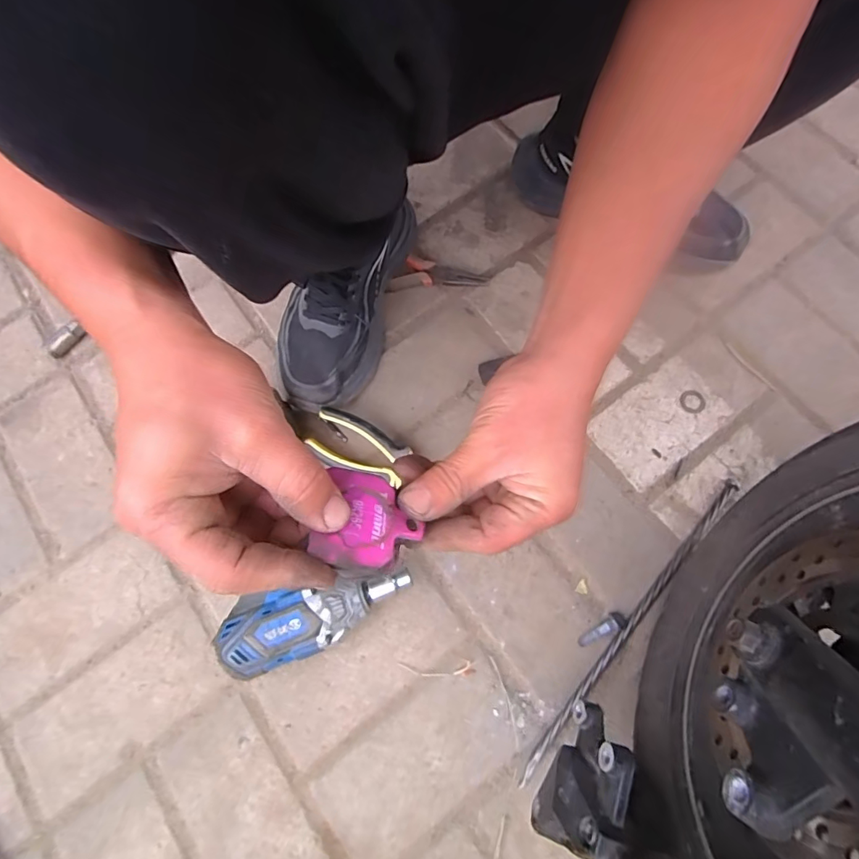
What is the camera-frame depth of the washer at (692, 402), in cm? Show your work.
Edge pixels: (678, 402), (706, 402)
Physical size parallel to the image plane ≈ 2.9 cm
Apparent size = 706 − 678 = 28 px
Focal length ≈ 460 px
Depth = focal length × physical size ÷ apparent size = 460 × 2.9 ÷ 28 = 47.6 cm
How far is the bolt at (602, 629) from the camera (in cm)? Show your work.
Edge pixels: (581, 646), (623, 614)
Physical size parallel to the image plane ≈ 4.9 cm
Apparent size = √((623 − 581)² + (646 − 614)²) = 53 px
Depth = focal length × physical size ÷ apparent size = 460 × 4.9 ÷ 53 = 42.5 cm
